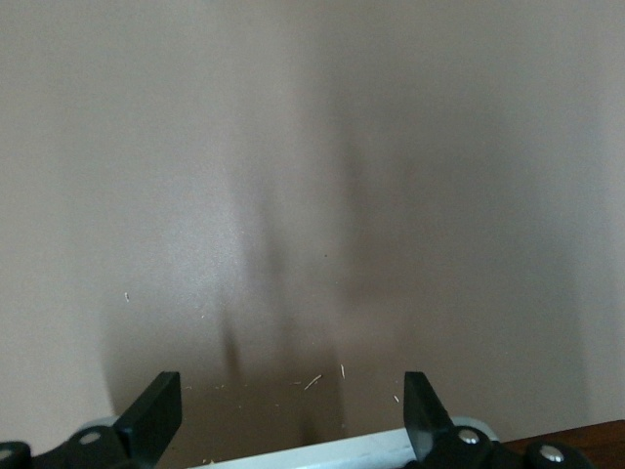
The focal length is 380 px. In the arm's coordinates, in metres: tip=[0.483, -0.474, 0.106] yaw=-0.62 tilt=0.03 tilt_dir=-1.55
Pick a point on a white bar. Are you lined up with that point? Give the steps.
White bar: pixel (342, 451)
Going straight down, the gripper lands at: (298, 305)
Offset right in the image ~ 0.020 m
Offset up in the image ~ -0.020 m
Image right, in the arm's axes = (cos(yaw), sin(yaw)) = (cos(-0.62), sin(-0.62)) = (0.814, -0.581)
Image up, in the arm's axes = (-sin(yaw), cos(yaw)) = (0.581, 0.814)
Move = offset right * image right + offset up * image up = 0.020 * (0.814, -0.581) + (-0.020) * (0.581, 0.814) = (0.005, -0.028) m
Goal = tip + move = (0.483, -0.474) + (0.005, -0.028) = (0.488, -0.502) m
Distance to move = sqrt(0.005**2 + (-0.028)**2) = 0.028 m
Lined up (within 0.02 m)? 0.028 >= 0.02, so no
